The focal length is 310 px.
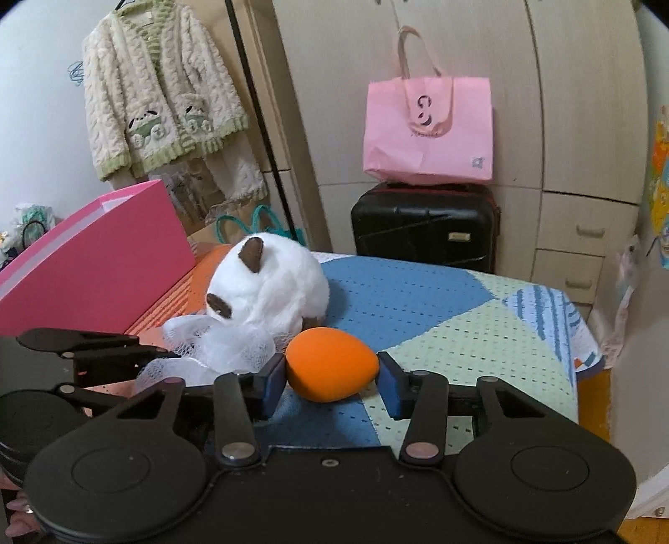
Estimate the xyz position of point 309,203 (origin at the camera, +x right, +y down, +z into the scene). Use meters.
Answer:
(-0.079, -0.353, 1.218)

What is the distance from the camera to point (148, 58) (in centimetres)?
64.7

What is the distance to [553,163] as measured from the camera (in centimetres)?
60.9

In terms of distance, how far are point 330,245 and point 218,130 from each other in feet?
1.963

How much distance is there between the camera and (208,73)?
809mm

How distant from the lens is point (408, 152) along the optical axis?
65.7 cm

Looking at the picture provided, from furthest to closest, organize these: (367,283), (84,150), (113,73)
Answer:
(84,150), (113,73), (367,283)

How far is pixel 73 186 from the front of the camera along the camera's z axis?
3.349 ft

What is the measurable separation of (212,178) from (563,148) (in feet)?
4.305

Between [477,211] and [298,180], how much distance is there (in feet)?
2.434

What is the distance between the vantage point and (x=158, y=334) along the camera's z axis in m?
0.246

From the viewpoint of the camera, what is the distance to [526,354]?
15.8cm

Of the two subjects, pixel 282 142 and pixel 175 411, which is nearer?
pixel 175 411

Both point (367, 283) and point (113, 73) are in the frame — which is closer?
point (367, 283)

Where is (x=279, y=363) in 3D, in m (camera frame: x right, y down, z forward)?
(-0.021, 0.030, 0.128)

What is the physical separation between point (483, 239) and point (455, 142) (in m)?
0.224

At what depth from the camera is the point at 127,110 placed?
0.678 metres
